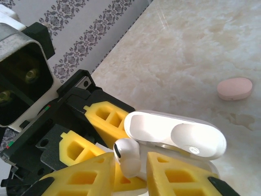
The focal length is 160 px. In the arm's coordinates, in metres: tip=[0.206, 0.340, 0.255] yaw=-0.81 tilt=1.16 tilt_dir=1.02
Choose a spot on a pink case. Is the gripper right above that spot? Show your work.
Pink case: pixel (234, 88)
Where the gripper would land: (131, 160)
Error right in the picture ≈ 0.106 m
Error up in the picture ≈ 0.174 m
Picture right, in the arm's axes = (cos(yaw), sin(yaw)) = (cos(-0.81), sin(-0.81)) = (0.689, -0.724)
Picture up, in the arm's axes = (-sin(yaw), cos(yaw)) = (0.724, 0.689)
Move = error right × picture right + error up × picture up = 0.106 × (0.689, -0.724) + 0.174 × (0.724, 0.689) = (0.199, 0.043) m
Target = tip + move = (0.206, 0.340) + (0.199, 0.043) = (0.405, 0.383) m
Distance to move = √(0.199² + 0.043²) = 0.204 m
Lined up (within 0.02 m)? 0.204 ≥ 0.02, so no
